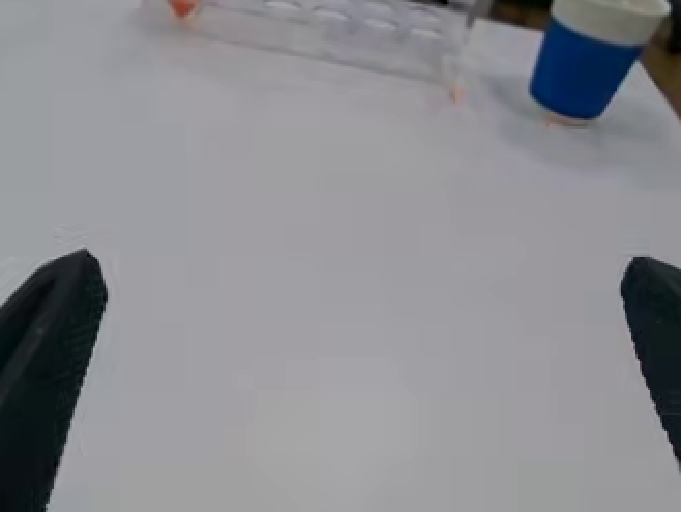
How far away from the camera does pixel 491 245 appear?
39.1 centimetres

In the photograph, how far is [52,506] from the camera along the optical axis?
0.732 ft

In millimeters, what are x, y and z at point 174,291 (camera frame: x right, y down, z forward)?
(-78, 17, 314)

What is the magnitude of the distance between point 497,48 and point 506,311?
341 mm

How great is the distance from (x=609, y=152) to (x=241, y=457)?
14.80 inches

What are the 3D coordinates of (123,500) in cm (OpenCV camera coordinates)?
(-7.8, 8.7, 23.1)

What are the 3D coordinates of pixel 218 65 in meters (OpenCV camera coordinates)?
(-0.088, -0.136, 0.492)

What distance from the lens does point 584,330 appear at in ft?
1.149

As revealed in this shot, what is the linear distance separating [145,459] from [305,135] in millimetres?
253

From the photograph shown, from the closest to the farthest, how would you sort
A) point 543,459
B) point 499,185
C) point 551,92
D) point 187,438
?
point 187,438 < point 543,459 < point 499,185 < point 551,92

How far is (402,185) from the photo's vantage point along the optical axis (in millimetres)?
420

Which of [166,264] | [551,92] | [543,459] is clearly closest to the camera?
[543,459]

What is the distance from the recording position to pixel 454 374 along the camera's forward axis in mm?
309

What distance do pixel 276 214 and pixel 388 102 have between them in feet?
0.549

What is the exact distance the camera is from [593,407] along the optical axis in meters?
0.310

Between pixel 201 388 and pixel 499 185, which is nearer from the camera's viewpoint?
pixel 201 388

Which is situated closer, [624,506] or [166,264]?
[624,506]

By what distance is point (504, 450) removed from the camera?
0.924ft

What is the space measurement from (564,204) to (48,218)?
1.011 ft

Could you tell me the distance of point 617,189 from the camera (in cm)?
46.6

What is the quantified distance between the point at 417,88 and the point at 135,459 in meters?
0.370

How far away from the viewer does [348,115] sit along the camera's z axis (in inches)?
18.59
